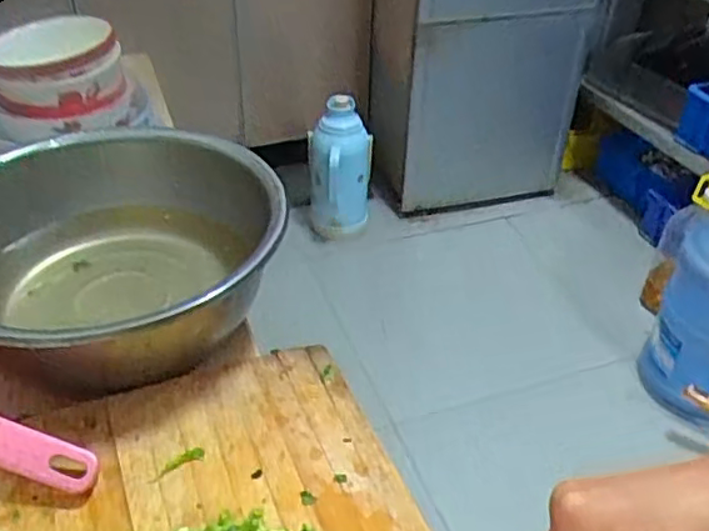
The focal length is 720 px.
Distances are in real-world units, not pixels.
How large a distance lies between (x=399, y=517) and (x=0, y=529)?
0.24m

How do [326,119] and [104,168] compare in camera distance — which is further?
[326,119]

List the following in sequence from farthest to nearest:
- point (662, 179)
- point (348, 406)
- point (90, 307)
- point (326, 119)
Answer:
point (662, 179) → point (326, 119) → point (90, 307) → point (348, 406)

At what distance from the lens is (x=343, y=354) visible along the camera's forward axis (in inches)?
72.44

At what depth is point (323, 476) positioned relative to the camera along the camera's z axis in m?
0.47

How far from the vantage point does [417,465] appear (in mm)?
1429

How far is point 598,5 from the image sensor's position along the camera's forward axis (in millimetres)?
2048

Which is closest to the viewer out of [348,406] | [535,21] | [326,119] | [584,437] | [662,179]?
[348,406]

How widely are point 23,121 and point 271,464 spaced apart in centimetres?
43.3

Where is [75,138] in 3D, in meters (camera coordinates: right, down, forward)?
(-0.253, -0.116, 0.658)

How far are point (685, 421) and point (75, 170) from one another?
1245 millimetres

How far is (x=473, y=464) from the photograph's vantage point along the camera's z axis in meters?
1.43

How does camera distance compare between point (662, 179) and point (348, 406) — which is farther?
point (662, 179)

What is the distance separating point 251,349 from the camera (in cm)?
56.7

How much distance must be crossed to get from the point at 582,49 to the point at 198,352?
1.90 m

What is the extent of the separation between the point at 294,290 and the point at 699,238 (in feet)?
3.03

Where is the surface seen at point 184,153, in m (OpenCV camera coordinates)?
(-0.157, -0.104, 0.667)

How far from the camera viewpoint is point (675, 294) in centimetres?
150.9

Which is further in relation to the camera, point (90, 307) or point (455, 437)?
point (455, 437)

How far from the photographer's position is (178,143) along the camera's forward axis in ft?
2.17

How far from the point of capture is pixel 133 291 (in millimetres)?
616

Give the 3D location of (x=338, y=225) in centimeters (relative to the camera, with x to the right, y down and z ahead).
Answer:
(-4.1, -10.1, 182.6)
